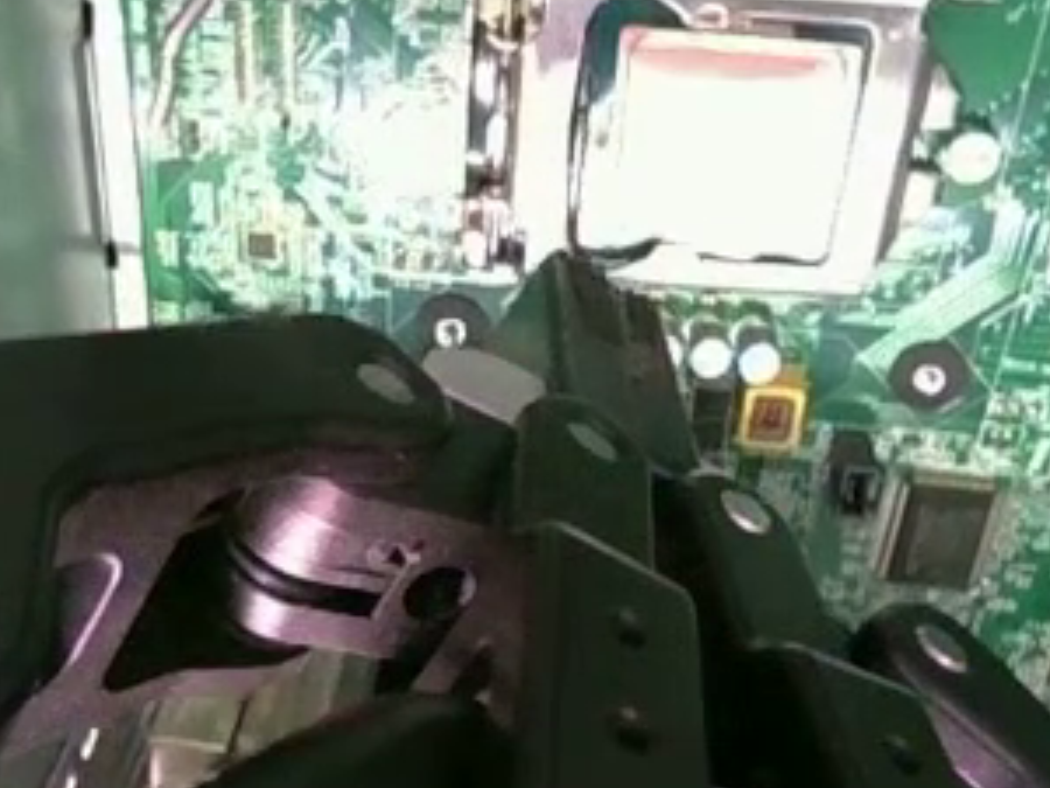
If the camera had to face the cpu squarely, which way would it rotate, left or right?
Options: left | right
right
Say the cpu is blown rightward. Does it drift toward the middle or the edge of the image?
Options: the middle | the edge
the edge
